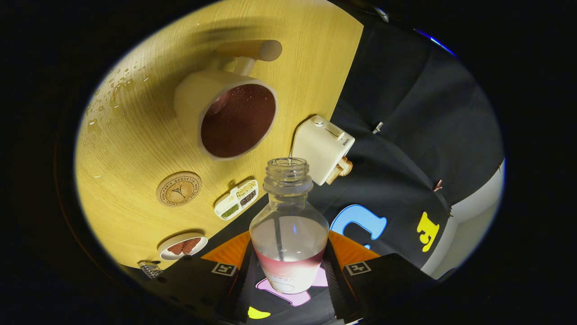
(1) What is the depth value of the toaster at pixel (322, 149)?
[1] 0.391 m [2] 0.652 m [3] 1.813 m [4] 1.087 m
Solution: 1
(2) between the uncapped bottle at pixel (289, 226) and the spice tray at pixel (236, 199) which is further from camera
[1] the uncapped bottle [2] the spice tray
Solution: 2
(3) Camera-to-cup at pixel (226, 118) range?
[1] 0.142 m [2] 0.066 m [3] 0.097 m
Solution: 1
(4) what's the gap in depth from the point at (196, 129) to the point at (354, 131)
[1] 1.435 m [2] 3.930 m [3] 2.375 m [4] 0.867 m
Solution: 4
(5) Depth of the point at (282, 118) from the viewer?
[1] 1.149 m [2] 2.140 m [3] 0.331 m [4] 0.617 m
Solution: 3
